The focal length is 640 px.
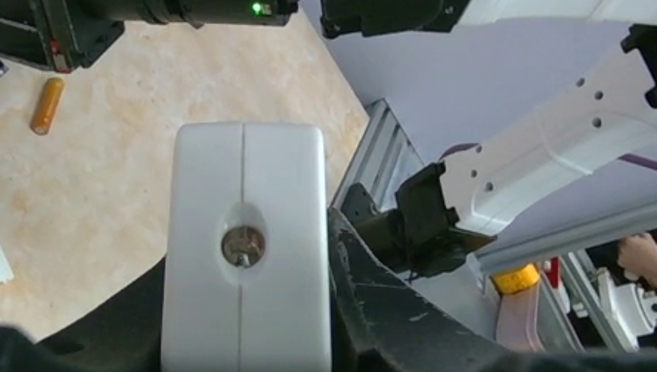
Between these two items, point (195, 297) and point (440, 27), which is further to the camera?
point (440, 27)

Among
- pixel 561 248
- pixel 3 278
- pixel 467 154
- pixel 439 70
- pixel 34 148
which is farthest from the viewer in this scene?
pixel 561 248

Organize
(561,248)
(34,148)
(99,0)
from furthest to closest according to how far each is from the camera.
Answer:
(561,248)
(34,148)
(99,0)

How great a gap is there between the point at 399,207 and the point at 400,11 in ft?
1.112

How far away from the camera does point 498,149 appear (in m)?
0.528

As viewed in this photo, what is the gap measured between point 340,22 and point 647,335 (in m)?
1.421

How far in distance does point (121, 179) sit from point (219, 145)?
0.385 meters

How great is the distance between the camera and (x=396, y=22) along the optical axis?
0.969ft

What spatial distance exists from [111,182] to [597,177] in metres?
0.674

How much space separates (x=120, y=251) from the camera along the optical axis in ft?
1.376

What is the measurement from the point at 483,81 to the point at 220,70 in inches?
16.17

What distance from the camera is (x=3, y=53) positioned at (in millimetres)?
351

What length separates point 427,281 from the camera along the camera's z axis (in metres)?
0.814

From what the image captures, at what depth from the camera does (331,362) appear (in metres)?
0.078

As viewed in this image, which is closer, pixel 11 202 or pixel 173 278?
pixel 173 278

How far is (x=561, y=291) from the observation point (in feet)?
3.719

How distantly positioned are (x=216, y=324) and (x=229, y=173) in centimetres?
1.8

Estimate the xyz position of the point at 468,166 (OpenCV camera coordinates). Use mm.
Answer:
(117, -18, 551)

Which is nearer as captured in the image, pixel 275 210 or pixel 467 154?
pixel 275 210

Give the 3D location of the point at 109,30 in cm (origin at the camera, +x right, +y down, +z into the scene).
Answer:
(-12.3, -8.8, 34.5)

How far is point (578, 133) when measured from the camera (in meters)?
0.470

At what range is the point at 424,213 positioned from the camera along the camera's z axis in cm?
58.5

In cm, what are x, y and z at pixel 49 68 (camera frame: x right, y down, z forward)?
(-15.8, -6.6, 34.4)
